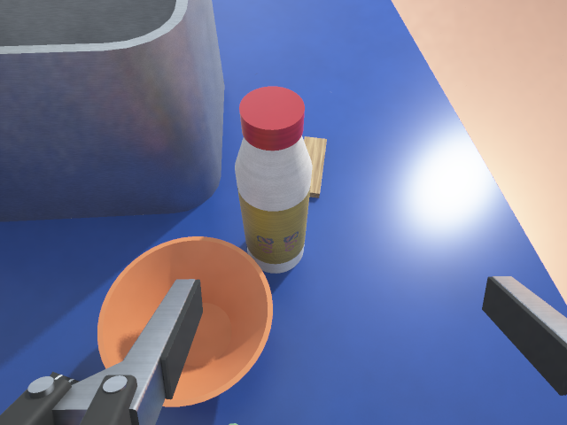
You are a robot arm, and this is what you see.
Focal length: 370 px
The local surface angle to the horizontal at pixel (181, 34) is 89°.
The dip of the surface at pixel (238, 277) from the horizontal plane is 60°.
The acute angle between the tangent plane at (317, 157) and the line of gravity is 90°.
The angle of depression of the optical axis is 56°.
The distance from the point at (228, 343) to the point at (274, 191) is 106 millimeters.
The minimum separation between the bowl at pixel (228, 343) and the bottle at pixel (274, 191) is 13 millimeters.
